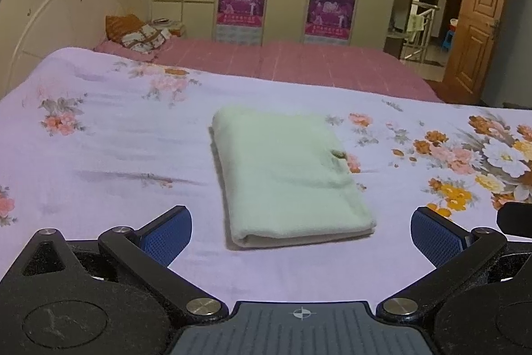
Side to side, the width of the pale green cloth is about 18cm.
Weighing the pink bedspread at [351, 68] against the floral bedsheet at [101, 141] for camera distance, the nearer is the floral bedsheet.
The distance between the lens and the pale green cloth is 43cm.
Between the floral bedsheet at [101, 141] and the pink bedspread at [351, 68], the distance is 165cm.
